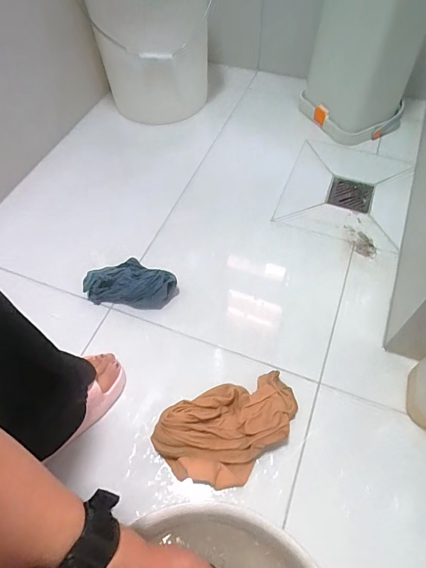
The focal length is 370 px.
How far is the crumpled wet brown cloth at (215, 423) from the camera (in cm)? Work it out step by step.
Opposite edges: (156, 452), (294, 395)
Physical size: about 22.5 cm
Size in the image = sqrt((294 - 156)^2 + (452 - 395)^2) = 149 px
Distance from the camera = focal length * physical size / size in the image = 370 * 22.5 / 149 = 55.9 cm
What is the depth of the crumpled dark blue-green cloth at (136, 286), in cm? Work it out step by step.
Opposite edges: (83, 280), (179, 291)
Physical size: about 18.4 cm
Size in the image = sqrt((179 - 83)^2 + (291 - 280)^2) = 97 px
Distance from the camera = focal length * physical size / size in the image = 370 * 18.4 / 97 = 70.2 cm
